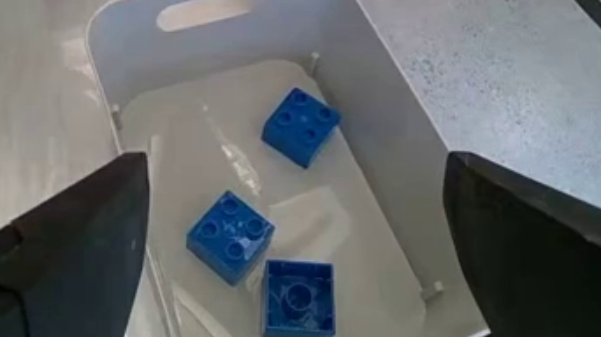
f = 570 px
Prompt: If I want the fingers aimed exactly at the block located at column 231, row 234, how do I shift them without going forward (inches)? Answer in JSON. Positive means right and down.
Response: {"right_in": -0.6, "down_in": 4.3}

Prompt: Distance the end effector must still advance to draw even with the block located at column 231, row 234 (inches)? Answer in JSON.
Response: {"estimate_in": 5.5}

